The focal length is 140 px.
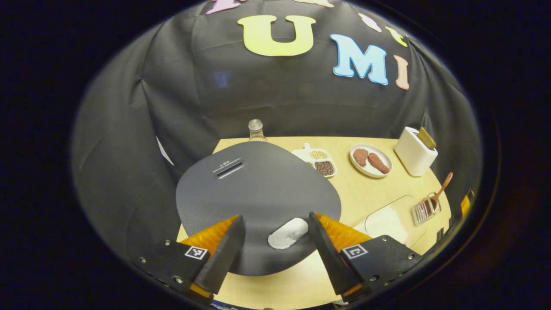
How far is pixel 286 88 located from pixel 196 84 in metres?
0.436

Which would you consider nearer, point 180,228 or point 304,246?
point 304,246

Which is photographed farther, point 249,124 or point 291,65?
point 291,65

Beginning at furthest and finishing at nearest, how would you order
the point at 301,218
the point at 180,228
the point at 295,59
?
the point at 295,59, the point at 180,228, the point at 301,218

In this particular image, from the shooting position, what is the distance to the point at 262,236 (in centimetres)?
14.6

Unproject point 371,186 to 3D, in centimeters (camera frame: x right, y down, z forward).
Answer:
(35.8, 11.6, 42.0)

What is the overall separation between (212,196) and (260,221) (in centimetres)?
8.6

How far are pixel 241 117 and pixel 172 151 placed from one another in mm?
504

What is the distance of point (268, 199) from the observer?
0.620ft

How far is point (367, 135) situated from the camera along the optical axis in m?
0.734

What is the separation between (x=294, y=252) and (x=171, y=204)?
81.9cm

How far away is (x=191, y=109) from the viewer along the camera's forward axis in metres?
0.566

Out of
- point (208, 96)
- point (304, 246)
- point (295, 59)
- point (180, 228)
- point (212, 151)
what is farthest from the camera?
point (212, 151)

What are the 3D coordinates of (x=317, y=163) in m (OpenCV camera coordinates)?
(0.160, 0.019, 0.523)

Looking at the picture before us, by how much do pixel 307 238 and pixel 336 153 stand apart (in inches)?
20.86

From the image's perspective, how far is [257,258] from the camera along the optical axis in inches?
4.78

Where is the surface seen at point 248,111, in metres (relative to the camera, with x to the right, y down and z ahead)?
(-0.137, -0.264, 0.625)

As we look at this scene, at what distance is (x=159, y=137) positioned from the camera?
58.0cm

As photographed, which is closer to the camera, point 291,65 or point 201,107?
point 291,65

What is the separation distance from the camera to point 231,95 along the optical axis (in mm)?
561

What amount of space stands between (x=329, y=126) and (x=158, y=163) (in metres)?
0.975

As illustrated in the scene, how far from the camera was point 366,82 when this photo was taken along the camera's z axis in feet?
1.633

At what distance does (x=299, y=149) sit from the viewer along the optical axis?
0.627m
